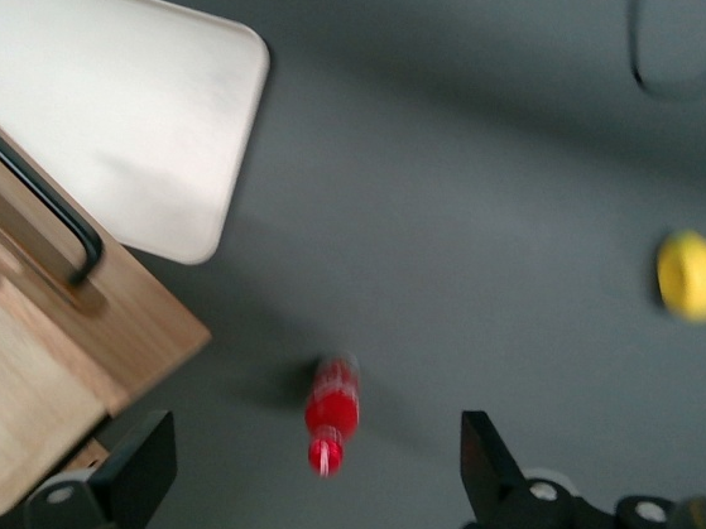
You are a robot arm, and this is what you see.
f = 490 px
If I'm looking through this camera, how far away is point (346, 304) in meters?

0.571 m.

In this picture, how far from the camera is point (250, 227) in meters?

0.558 m.

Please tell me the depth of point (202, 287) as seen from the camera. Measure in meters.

0.570 m.

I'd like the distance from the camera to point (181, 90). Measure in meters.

0.535 m.

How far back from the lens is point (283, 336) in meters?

0.577 m.

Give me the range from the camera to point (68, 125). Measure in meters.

0.541 m.

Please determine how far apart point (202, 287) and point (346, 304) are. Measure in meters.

0.170 m.

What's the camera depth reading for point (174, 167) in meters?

0.548 m.

